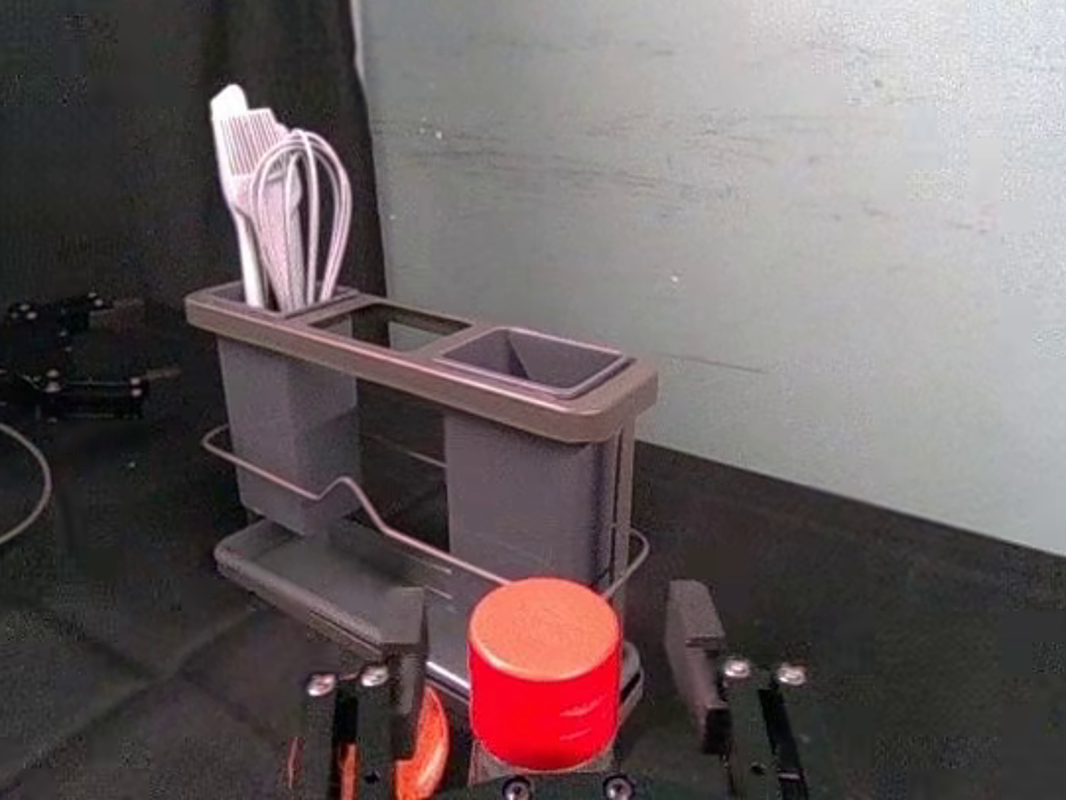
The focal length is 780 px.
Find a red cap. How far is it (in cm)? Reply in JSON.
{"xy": [548, 674], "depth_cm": 13.5}
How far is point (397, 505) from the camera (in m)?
0.50
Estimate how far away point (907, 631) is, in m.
0.39
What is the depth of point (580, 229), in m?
0.90
